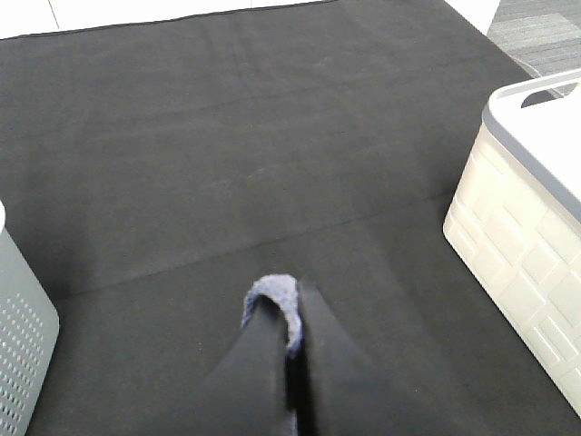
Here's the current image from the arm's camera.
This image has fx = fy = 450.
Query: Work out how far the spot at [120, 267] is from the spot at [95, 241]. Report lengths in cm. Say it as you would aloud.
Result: six centimetres
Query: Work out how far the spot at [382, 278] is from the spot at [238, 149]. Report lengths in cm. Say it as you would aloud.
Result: thirty centimetres
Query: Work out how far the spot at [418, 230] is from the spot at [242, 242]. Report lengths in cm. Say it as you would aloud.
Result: twenty-four centimetres
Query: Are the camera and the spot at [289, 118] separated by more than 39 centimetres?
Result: yes
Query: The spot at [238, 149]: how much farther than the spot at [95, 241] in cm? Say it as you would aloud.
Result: twelve centimetres
